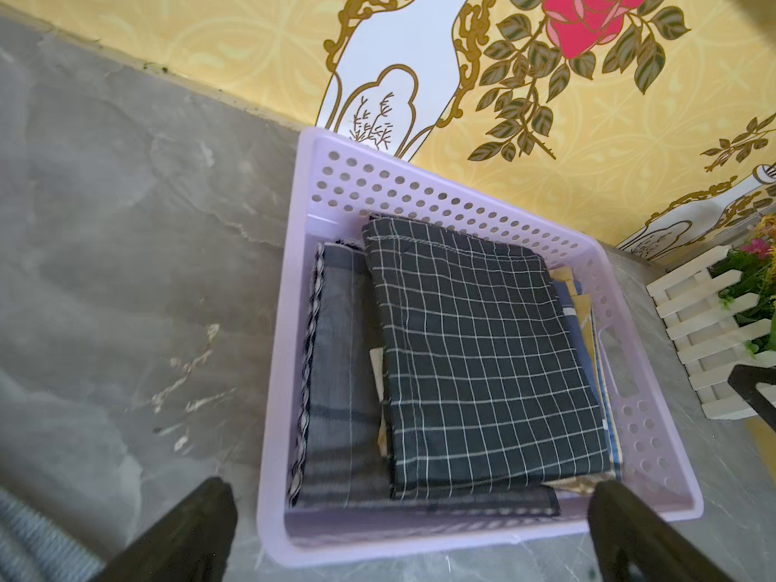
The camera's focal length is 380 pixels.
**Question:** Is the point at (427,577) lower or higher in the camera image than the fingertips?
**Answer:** lower

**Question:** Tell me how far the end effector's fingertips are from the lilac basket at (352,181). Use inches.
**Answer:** 10.4 inches

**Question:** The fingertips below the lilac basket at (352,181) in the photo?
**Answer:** yes

